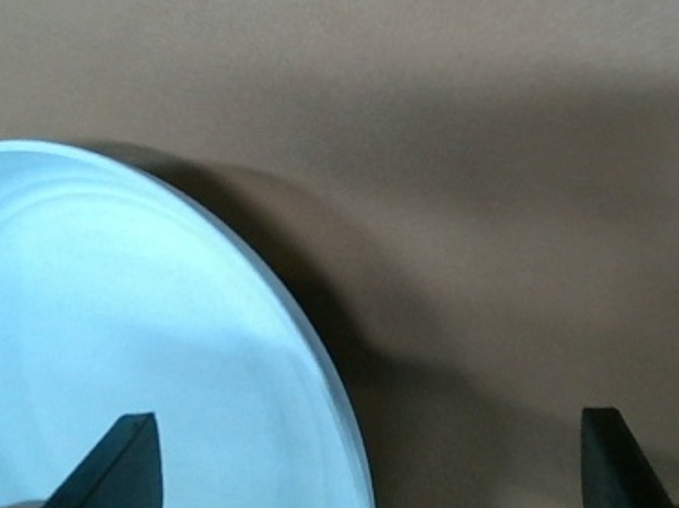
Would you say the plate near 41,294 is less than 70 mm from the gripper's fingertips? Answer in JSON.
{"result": false}
